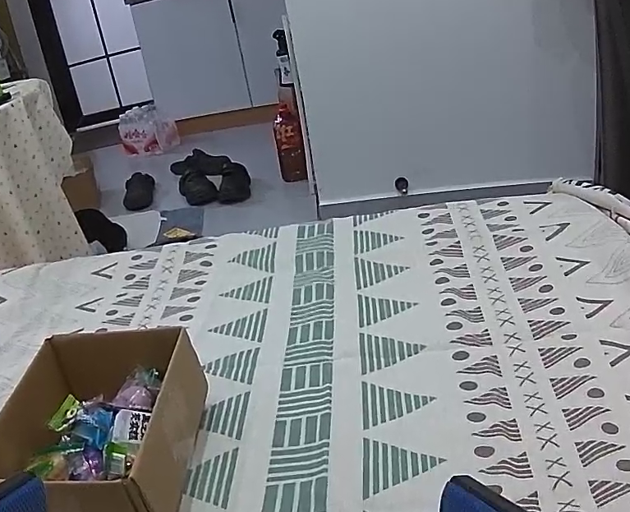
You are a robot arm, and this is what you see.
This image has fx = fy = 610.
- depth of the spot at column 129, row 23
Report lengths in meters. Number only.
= 3.230
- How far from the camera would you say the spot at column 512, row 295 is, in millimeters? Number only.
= 688
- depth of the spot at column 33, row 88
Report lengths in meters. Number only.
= 1.197
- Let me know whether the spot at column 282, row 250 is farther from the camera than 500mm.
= Yep.
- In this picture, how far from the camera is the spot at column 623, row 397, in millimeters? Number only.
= 516
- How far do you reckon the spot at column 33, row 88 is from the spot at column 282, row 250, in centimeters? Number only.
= 73.4
